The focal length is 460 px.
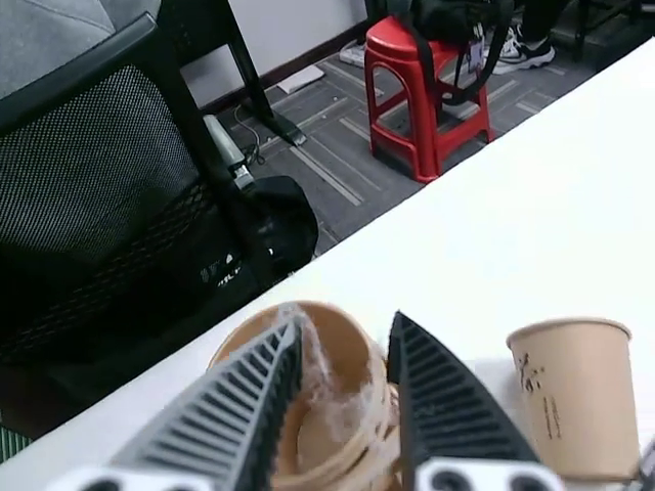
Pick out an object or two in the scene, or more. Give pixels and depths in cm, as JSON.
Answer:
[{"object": "upright tan paper cup", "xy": [568, 393], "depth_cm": 25.3}]

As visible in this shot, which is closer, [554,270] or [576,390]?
[576,390]

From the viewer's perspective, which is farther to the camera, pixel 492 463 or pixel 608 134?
pixel 608 134

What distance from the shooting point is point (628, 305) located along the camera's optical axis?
1.040ft

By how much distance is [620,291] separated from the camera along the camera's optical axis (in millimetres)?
324

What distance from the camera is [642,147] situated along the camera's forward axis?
386 mm

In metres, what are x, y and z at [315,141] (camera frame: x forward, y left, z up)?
(1.629, 0.007, 0.344)

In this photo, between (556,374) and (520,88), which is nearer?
(556,374)

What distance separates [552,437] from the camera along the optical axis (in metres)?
0.255

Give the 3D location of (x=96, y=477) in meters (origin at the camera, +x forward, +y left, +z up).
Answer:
(0.072, 0.034, -0.037)

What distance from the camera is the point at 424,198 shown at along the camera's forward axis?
1.324 feet

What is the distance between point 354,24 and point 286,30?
329 mm

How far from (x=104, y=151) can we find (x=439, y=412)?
0.511 m

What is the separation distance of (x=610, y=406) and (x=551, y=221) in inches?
6.29

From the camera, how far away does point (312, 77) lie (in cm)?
185.5

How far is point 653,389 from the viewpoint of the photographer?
28.5cm

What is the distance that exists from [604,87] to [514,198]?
160 mm

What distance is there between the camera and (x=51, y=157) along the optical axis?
0.483m
